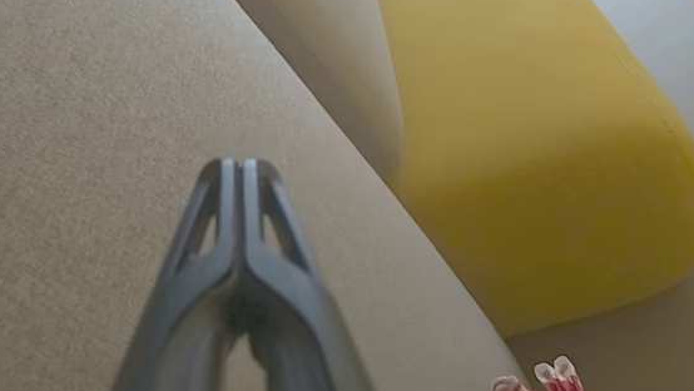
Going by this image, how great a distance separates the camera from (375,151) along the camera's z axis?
0.858m

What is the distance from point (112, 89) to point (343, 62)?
0.530 metres

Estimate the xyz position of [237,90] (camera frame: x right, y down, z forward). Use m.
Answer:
(-0.062, -0.059, 0.349)

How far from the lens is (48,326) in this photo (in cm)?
18.3

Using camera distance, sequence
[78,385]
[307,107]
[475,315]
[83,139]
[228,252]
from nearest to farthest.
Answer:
1. [228,252]
2. [78,385]
3. [83,139]
4. [307,107]
5. [475,315]

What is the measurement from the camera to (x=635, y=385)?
0.955m

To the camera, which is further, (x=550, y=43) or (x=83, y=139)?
(x=550, y=43)

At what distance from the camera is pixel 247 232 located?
87mm

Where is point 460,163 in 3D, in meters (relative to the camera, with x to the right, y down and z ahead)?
(0.153, -0.047, 0.894)

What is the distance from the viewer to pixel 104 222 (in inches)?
8.47

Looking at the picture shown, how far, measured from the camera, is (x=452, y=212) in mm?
889

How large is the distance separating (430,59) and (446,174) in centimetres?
26.2

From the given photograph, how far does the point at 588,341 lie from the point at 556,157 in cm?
31.5

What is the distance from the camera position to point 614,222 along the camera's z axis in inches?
34.73

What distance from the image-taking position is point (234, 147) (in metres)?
0.318

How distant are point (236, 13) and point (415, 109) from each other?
2.009 ft

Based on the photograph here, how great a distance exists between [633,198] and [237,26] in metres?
0.642

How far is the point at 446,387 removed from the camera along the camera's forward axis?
19.11 inches

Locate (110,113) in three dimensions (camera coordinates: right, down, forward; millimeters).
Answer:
(-95, -32, 237)

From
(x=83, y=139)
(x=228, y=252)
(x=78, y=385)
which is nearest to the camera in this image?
(x=228, y=252)

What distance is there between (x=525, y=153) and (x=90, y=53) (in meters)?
0.711

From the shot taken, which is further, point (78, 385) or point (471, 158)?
point (471, 158)

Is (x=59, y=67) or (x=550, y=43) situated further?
(x=550, y=43)
